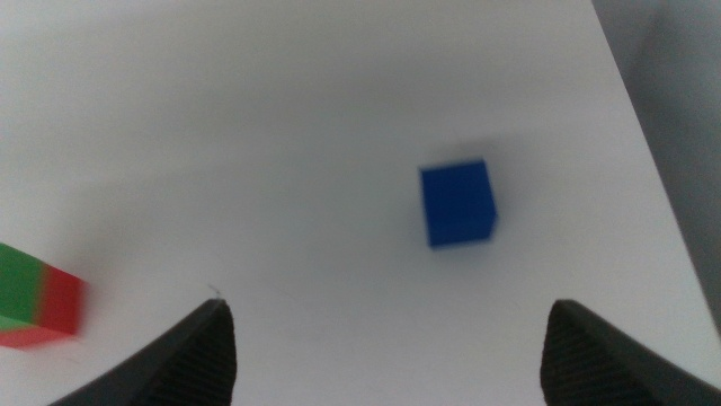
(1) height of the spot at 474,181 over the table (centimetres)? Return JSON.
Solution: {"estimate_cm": 6.1}
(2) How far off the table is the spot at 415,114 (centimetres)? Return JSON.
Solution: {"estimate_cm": 0.0}
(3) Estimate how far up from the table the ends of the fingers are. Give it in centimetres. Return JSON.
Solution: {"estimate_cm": 27.2}
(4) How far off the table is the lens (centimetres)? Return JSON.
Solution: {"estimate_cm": 39.3}
